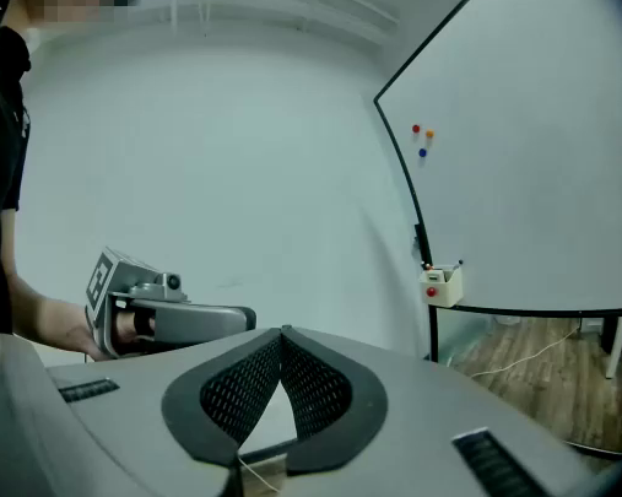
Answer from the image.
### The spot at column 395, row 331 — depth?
1184 mm

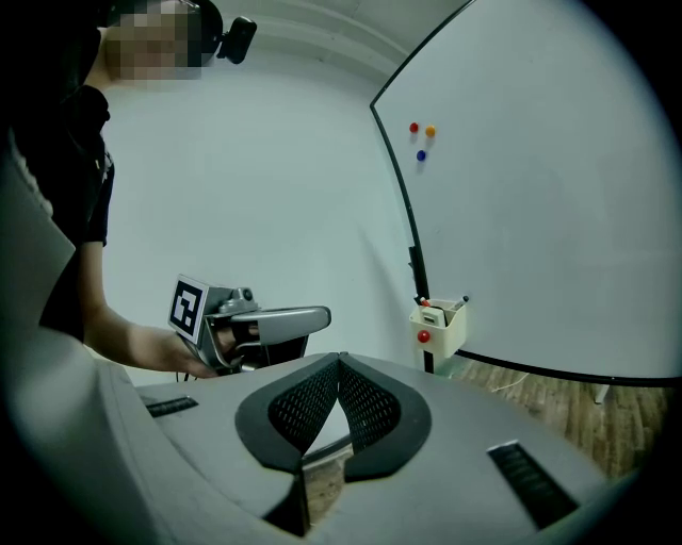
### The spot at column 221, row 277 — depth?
584 mm

